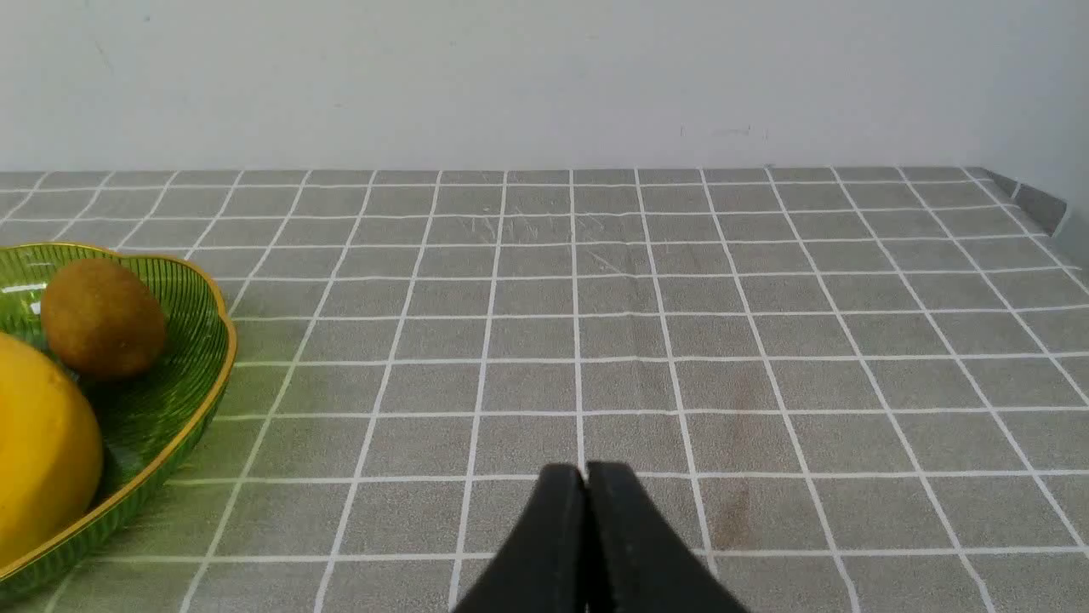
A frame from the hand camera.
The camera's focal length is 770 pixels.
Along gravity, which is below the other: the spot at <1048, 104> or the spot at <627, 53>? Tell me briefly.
It's the spot at <1048, 104>.
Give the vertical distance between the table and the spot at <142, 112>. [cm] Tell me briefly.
It's 4.2 centimetres up.
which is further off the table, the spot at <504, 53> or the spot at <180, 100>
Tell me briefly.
The spot at <504, 53> is higher.
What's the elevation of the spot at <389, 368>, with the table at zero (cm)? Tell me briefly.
It's 0.0 centimetres up.
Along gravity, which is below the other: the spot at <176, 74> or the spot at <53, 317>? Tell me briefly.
The spot at <53, 317> is lower.
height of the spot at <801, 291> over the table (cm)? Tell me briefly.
Its height is 0.0 centimetres.
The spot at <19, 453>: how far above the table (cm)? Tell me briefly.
Its height is 4.1 centimetres.
